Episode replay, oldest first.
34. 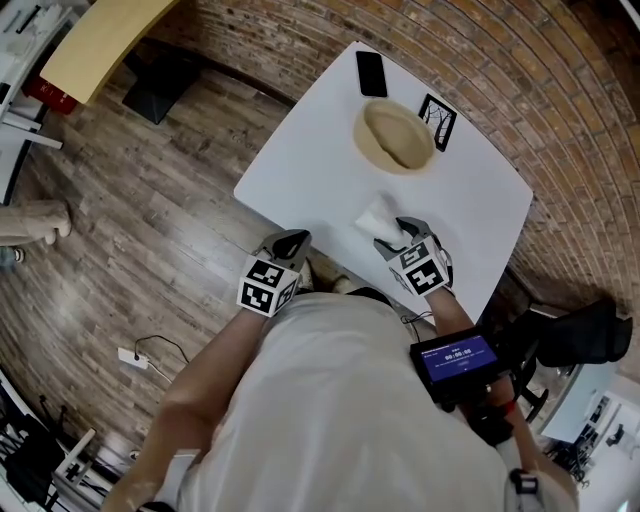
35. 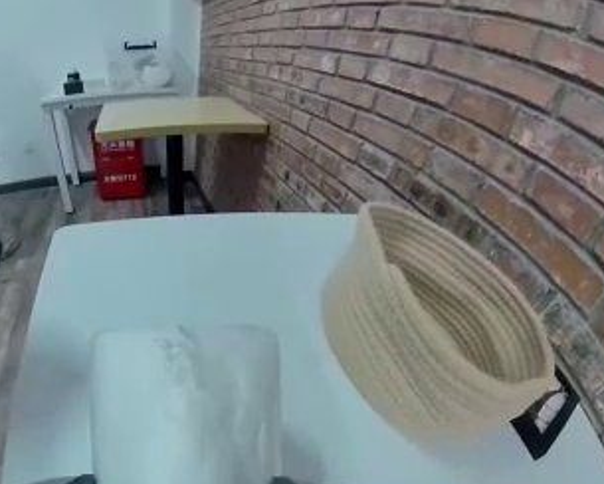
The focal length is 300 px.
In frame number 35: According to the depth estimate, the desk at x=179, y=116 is 45 inches from the camera.
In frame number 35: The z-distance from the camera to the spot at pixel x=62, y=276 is 9 inches.
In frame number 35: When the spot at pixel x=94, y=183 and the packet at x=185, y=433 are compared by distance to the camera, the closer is the packet at x=185, y=433.
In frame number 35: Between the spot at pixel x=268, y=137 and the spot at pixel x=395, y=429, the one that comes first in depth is the spot at pixel x=395, y=429.
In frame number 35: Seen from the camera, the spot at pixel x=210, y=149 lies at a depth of 77 inches.
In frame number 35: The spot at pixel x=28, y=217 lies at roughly 63 inches from the camera.
